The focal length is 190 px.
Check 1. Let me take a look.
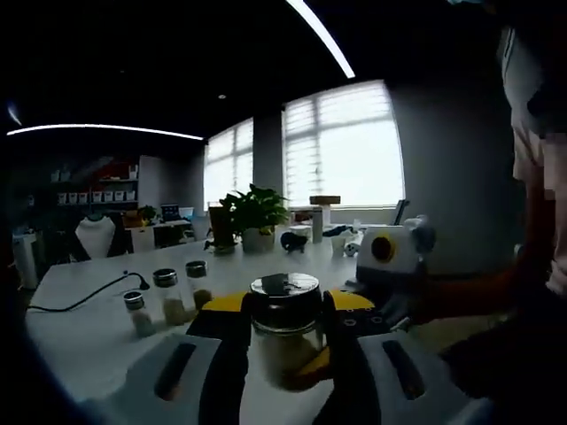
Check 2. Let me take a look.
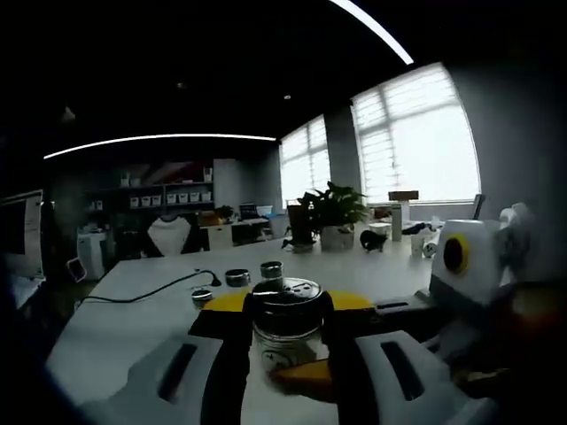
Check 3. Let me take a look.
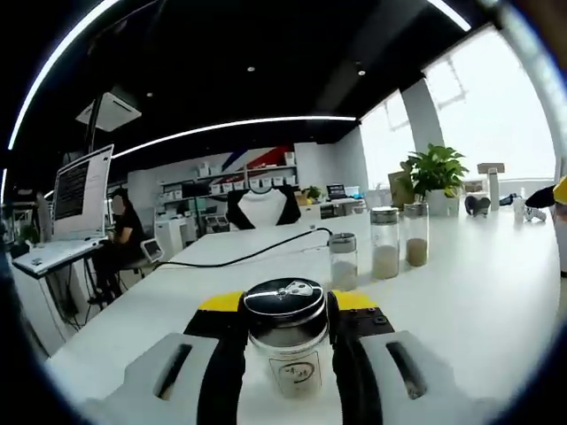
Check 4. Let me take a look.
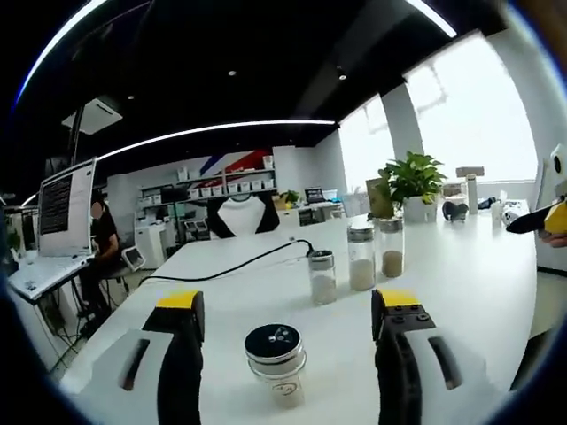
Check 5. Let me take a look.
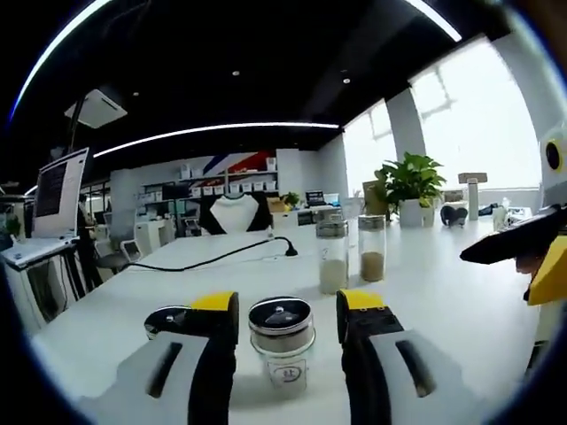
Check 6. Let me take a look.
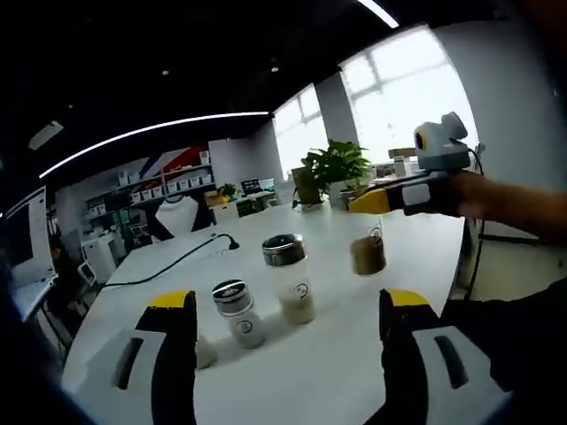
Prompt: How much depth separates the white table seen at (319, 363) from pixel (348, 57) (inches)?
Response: 73.0

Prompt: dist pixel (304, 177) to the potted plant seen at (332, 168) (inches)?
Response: 8.0

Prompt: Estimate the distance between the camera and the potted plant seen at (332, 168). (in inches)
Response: 37.2

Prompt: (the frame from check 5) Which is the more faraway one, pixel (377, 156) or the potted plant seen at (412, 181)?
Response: pixel (377, 156)

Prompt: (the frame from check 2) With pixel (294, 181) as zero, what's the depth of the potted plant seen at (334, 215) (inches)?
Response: -122.8

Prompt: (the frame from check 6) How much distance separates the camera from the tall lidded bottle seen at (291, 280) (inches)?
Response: 8.4

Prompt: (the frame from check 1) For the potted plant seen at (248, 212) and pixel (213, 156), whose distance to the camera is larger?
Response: pixel (213, 156)

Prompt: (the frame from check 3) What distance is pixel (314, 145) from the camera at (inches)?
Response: 204.8

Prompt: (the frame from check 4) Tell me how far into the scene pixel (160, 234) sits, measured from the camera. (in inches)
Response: 114.2

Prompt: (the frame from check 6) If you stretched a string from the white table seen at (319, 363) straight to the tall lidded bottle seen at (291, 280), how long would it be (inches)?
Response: 4.3

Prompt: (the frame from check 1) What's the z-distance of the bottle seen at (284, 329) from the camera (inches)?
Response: 3.1

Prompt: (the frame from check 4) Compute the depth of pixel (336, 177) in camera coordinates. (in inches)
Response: 182.4

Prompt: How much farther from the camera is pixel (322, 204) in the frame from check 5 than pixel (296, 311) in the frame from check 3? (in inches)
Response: 130.5

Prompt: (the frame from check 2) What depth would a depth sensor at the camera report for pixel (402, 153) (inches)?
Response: 78.4

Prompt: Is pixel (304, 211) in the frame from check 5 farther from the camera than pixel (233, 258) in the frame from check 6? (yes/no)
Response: Yes.

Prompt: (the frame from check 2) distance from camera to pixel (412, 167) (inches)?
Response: 75.0

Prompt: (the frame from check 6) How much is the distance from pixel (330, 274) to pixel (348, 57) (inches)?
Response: 120.5

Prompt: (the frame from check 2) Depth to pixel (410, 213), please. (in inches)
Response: 77.6

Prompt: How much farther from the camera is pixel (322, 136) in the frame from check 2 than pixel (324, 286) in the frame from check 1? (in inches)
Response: 105.9

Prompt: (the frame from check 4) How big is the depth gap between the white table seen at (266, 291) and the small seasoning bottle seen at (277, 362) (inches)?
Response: 10.8

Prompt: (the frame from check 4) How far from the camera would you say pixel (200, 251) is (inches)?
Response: 30.5

